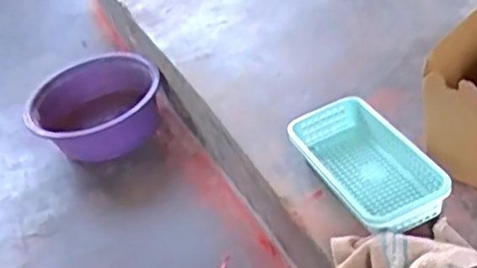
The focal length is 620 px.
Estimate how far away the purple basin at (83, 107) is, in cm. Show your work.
Edge pixels: (23, 114), (158, 114)
Physical span ≈ 28.3 cm
Apparent span = 158 − 23 = 135 px
Distance = focal length × physical span / apparent span = 620 × 28.3 / 135 = 130.0 cm
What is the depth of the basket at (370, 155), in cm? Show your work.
Edge pixels: (315, 110), (428, 221)
Physical span ≈ 22.2 cm
Apparent span = √((428 − 315)² + (221 − 110)²) = 158 px
Distance = focal length × physical span / apparent span = 620 × 22.2 / 158 = 87.1 cm
